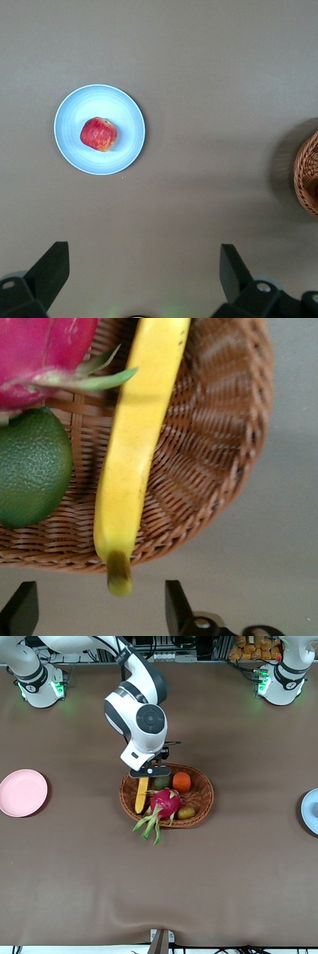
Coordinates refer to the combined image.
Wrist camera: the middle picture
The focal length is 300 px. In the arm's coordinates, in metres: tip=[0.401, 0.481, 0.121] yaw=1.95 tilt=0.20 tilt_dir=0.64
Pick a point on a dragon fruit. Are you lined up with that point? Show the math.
Dragon fruit: at (3, 343)
Where the gripper would land: (101, 548)
Offset right in the image ≈ -0.041 m
Offset up in the image ≈ 0.127 m
Image right, in the arm's axes = (cos(yaw), sin(yaw)) = (cos(1.95), sin(1.95)) = (-0.370, 0.929)
Image up, in the arm's axes = (-sin(yaw), cos(yaw)) = (-0.929, -0.370)
Move = offset right × image right + offset up × image up = -0.041 × (-0.370, 0.929) + 0.127 × (-0.929, -0.370) = (-0.103, -0.085) m
Target = tip + move = (0.401, 0.481) + (-0.103, -0.085) = (0.298, 0.396) m
Distance to move = √((-0.103)² + (-0.085)²) = 0.134 m
Lined up (within 0.02 m)? 0.134 ≥ 0.02, so no
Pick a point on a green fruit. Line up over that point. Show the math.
Green fruit: at (24, 466)
Where the gripper would land: (101, 548)
Offset right in the image ≈ -0.048 m
Offset up in the image ≈ 0.058 m
Image right, in the arm's axes = (cos(yaw), sin(yaw)) = (cos(1.95), sin(1.95)) = (-0.370, 0.929)
Image up, in the arm's axes = (-sin(yaw), cos(yaw)) = (-0.929, -0.370)
Move = offset right × image right + offset up × image up = -0.048 × (-0.370, 0.929) + 0.058 × (-0.929, -0.370) = (-0.036, -0.066) m
Target = tip + move = (0.401, 0.481) + (-0.036, -0.066) = (0.365, 0.415) m
Distance to move = √((-0.036)² + (-0.066)²) = 0.075 m
Already lined up (within 0.02 m)? 0.075 ≥ 0.02, so no
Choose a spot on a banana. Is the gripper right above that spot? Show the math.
Banana: at (143, 429)
Where the gripper would land: (101, 548)
Offset right in the image ≈ 0.031 m
Offset up in the image ≈ 0.080 m
Image right, in the arm's axes = (cos(yaw), sin(yaw)) = (cos(1.95), sin(1.95)) = (-0.370, 0.929)
Image up, in the arm's axes = (-sin(yaw), cos(yaw)) = (-0.929, -0.370)
Move = offset right × image right + offset up × image up = 0.031 × (-0.370, 0.929) + 0.080 × (-0.929, -0.370) = (-0.086, -0.001) m
Target = tip + move = (0.401, 0.481) + (-0.086, -0.001) = (0.315, 0.480) m
Distance to move = √((-0.086)² + (-0.001)²) = 0.086 m
Lined up (within 0.02 m)? 0.086 ≥ 0.02, so no
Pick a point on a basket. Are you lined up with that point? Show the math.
Basket: at (224, 445)
Where the gripper would land: (101, 548)
Offset right in the image ≈ 0.090 m
Offset up in the image ≈ 0.067 m
Image right, in the arm's axes = (cos(yaw), sin(yaw)) = (cos(1.95), sin(1.95)) = (-0.370, 0.929)
Image up, in the arm's axes = (-sin(yaw), cos(yaw)) = (-0.929, -0.370)
Move = offset right × image right + offset up × image up = 0.090 × (-0.370, 0.929) + 0.067 × (-0.929, -0.370) = (-0.096, 0.059) m
Target = tip + move = (0.401, 0.481) + (-0.096, 0.059) = (0.305, 0.540) m
Distance to move = √((-0.096)² + 0.059²) = 0.113 m
Lined up (within 0.02 m)? 0.113 ≥ 0.02, so no
